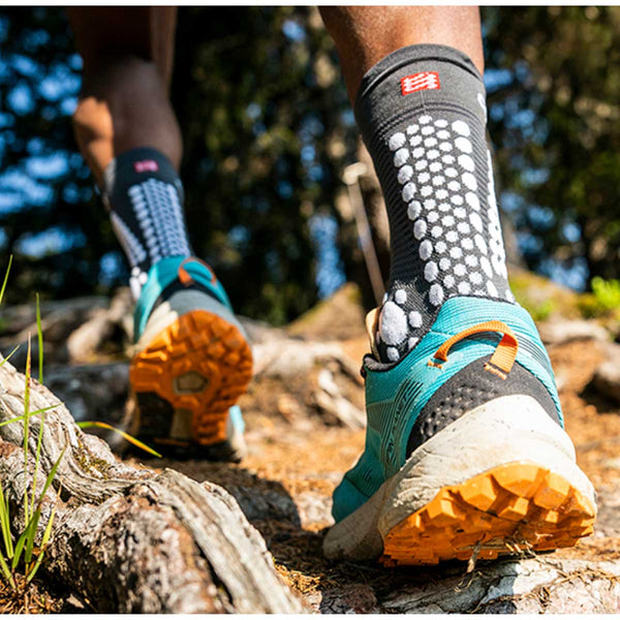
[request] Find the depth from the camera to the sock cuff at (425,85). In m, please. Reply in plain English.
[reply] The sock cuff at (425,85) lies at roughly 0.575 m from the camera.
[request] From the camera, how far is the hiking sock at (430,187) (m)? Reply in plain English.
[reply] The hiking sock at (430,187) is at a depth of 0.566 m.
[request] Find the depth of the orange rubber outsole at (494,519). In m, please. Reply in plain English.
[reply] From where the picture was taken, the orange rubber outsole at (494,519) is about 0.477 m away.
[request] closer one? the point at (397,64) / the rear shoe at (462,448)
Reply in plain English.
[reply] In this photo, of the point at (397,64) and the rear shoe at (462,448), the one closer to the camera is the rear shoe at (462,448).
